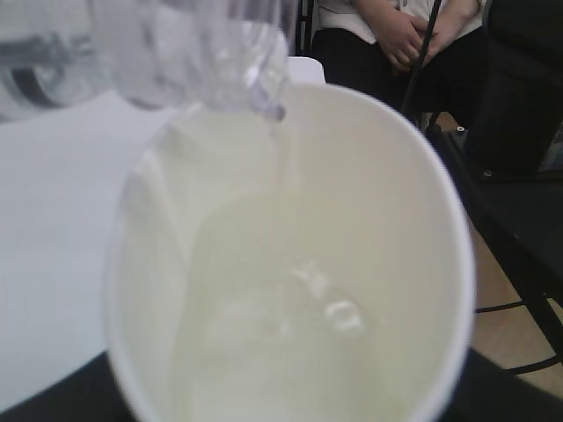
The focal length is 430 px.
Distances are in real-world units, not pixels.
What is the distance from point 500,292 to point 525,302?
0.057 feet

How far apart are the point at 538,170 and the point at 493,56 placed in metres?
0.098

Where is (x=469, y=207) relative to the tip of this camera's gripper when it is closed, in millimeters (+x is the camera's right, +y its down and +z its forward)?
(152, -22, 238)

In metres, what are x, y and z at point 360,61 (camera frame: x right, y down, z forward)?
(0.186, -0.319, 1.030)

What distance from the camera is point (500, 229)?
12.78 inches

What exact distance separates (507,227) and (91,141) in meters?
0.398

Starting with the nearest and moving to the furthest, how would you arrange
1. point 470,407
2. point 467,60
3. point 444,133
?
point 470,407 → point 444,133 → point 467,60

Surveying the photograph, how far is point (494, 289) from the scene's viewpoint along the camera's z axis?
0.334 meters

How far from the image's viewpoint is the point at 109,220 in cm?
37.3

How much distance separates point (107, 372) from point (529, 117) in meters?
0.328

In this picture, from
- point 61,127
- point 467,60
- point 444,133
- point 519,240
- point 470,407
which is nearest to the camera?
point 470,407

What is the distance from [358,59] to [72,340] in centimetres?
91.1

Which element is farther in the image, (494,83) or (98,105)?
(98,105)

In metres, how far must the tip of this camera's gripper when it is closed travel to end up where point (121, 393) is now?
0.059

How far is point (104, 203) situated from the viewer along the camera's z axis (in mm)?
388

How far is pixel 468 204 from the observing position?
1.178ft

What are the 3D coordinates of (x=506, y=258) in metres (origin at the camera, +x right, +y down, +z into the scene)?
(0.168, 0.046, 0.327)

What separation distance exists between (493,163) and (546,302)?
0.110m

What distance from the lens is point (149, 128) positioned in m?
0.475

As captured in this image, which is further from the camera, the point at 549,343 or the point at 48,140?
the point at 48,140

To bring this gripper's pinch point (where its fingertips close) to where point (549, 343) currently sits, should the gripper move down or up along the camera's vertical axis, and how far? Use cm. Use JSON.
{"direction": "down", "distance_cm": 7.3}

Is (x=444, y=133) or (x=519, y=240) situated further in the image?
(x=444, y=133)

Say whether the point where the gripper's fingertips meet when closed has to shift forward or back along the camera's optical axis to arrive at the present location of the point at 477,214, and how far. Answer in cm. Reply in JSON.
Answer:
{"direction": "forward", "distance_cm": 22.8}

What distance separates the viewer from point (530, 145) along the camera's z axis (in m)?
0.327

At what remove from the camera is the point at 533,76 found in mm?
294

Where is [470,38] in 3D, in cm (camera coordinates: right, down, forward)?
(44.1, -37.0, 102.2)

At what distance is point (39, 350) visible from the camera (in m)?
0.286
